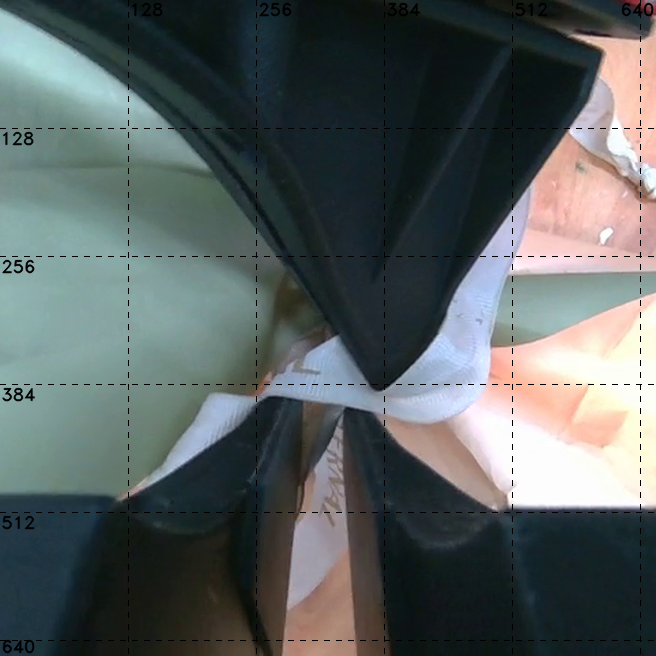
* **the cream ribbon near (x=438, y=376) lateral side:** right
